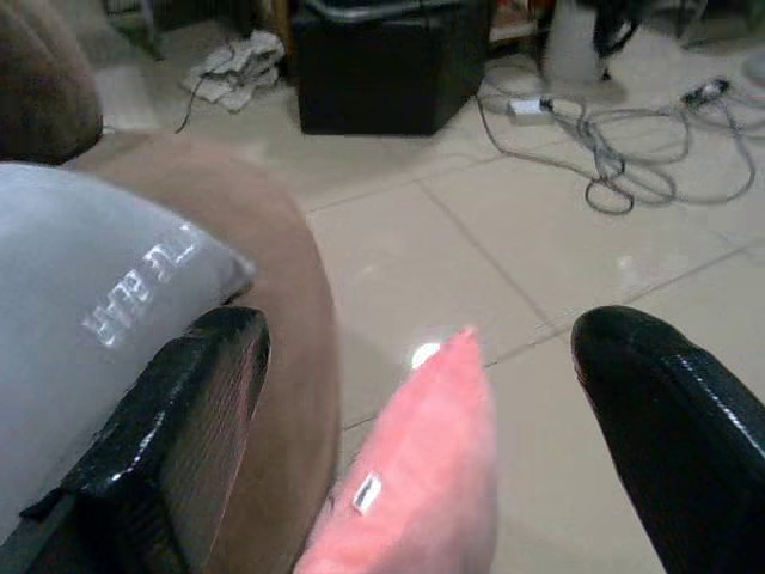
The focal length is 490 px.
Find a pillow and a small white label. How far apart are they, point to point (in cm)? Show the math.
Pillow: at (412, 508), depth: about 40.2 cm
Small white label: at (371, 489), depth: about 40.5 cm
Gap in the image plane: about 3.7 cm
Depth gap = 40.5 - 40.2 = 0.3 cm
Straight-line distance = sqrt(gap in the image plane^2 + depth gap^2) = sqrt(3.7^2 + 0.3^2) = 3.7 cm
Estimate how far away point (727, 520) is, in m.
0.06
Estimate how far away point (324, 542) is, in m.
0.38
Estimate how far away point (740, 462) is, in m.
0.06
